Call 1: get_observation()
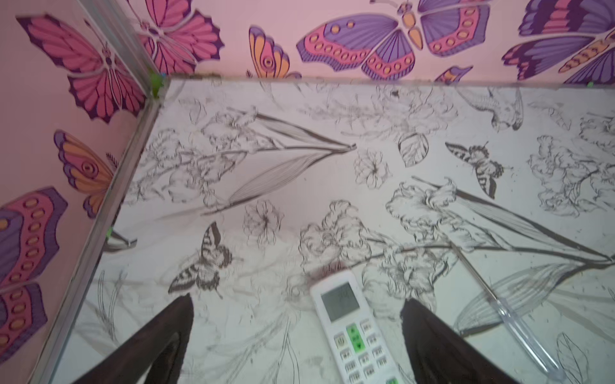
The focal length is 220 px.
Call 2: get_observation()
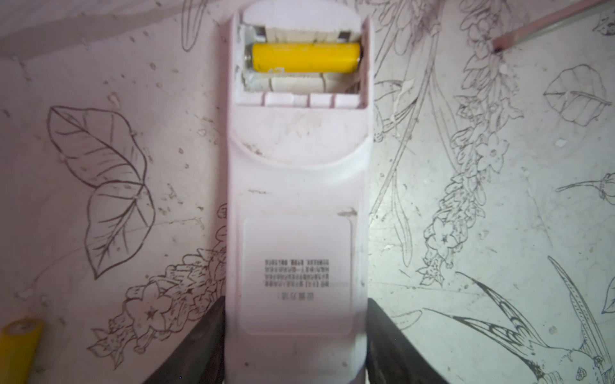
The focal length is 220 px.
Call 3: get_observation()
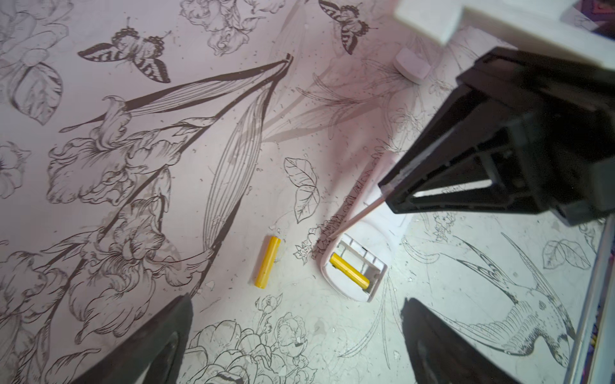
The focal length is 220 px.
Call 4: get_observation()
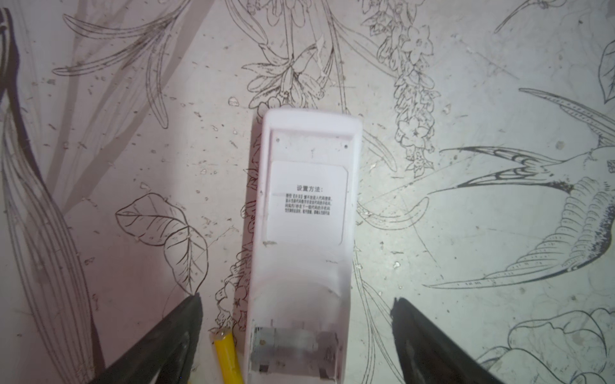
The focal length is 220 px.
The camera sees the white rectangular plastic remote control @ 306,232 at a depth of 11.7 cm.
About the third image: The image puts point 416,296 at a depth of 21.5 cm.
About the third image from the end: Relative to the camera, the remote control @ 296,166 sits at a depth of 8.1 cm.
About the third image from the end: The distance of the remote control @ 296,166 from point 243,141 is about 2.1 cm.
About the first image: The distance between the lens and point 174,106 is 38.1 cm.
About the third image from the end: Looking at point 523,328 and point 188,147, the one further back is point 523,328.
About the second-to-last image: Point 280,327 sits 19.1 cm from the camera.
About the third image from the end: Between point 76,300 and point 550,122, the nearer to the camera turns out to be point 76,300.
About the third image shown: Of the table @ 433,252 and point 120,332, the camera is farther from the table @ 433,252.
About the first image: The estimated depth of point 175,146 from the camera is 34.5 cm.
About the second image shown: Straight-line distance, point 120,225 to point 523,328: 21.8 cm.
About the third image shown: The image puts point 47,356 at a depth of 16.5 cm.
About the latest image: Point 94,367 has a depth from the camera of 12.9 cm.
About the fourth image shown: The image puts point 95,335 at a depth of 12.9 cm.
